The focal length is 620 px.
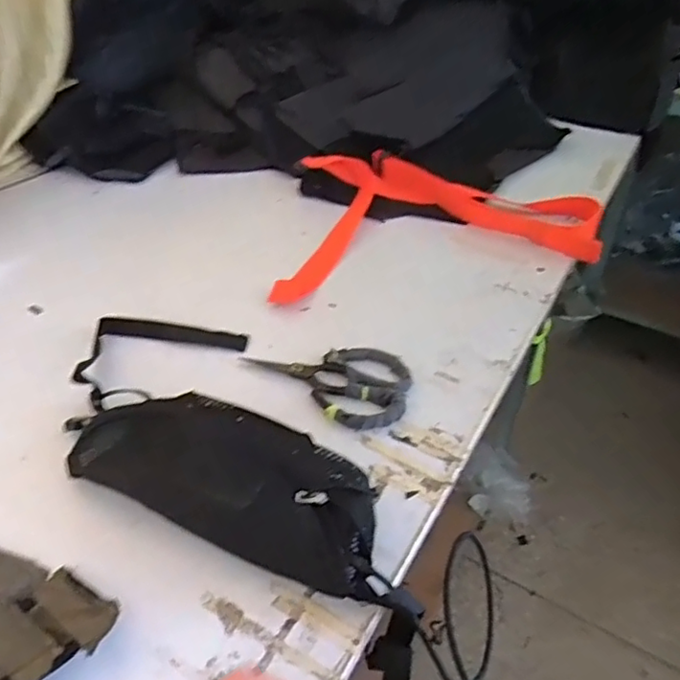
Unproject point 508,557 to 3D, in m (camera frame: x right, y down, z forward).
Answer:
(0.347, 0.451, 1.295)

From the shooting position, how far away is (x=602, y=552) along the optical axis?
1.335 meters

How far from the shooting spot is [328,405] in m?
0.629

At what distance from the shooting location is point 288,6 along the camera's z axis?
1043 mm

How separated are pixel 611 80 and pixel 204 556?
1064mm

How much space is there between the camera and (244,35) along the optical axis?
110.2 centimetres

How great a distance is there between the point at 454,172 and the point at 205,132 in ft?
1.331

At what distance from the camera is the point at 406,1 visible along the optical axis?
1036 millimetres

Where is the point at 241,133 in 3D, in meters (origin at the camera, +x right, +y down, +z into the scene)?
(-0.160, -0.335, 1.007)

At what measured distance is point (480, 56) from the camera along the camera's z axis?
975 millimetres

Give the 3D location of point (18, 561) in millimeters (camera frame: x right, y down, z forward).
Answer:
(-266, 184, 503)

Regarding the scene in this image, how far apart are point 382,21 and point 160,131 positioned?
16.05 inches

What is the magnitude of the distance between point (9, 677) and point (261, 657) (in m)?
0.176

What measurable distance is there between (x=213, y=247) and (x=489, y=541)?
2.854 feet

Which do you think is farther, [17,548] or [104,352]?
[104,352]

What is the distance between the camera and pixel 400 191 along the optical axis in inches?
34.55

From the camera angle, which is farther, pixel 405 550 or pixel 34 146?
pixel 34 146

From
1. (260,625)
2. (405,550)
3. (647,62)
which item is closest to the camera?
(260,625)

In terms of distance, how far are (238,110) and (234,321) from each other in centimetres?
44.1

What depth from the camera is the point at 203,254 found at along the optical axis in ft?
2.673

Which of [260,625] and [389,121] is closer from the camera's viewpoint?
[260,625]

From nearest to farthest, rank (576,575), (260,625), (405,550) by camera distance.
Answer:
(260,625), (405,550), (576,575)

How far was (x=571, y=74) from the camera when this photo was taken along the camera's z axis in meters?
1.205
